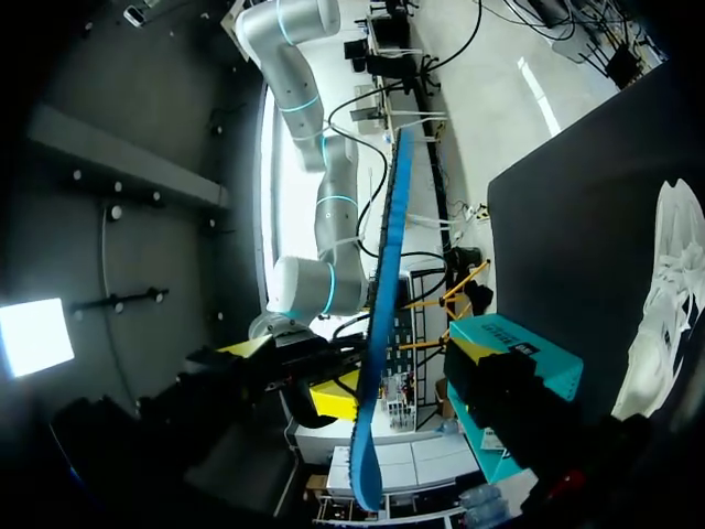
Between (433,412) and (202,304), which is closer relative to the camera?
(202,304)

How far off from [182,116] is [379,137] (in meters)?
2.916

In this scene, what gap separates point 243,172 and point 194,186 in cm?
93.2

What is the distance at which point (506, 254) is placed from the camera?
0.547 m

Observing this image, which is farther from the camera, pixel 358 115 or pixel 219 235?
pixel 219 235

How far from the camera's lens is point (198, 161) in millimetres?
2543

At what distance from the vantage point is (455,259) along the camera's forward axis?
2312 millimetres

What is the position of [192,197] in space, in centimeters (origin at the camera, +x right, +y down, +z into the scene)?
(-202.2, -74.5, 223.4)

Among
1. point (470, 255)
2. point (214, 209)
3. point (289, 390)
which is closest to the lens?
point (289, 390)

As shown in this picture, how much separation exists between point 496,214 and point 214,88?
4410 mm

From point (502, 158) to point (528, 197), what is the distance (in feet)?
4.865

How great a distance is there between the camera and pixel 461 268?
7.528ft

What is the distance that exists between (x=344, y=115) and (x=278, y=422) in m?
5.056

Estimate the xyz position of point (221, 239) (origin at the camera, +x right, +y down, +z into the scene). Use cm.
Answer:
(-200.7, -28.4, 300.2)

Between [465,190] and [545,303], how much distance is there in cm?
231.7

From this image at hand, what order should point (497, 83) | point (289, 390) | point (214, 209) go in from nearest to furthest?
point (289, 390)
point (497, 83)
point (214, 209)

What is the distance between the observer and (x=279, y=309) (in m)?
0.346

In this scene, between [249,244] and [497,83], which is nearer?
[497,83]

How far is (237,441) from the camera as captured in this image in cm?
251.4

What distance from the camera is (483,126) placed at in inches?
63.81

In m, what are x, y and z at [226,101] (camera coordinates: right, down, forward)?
(-2.327, -2.775, 2.909)

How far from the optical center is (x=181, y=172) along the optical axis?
1965 mm

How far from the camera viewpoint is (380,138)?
119.29 inches
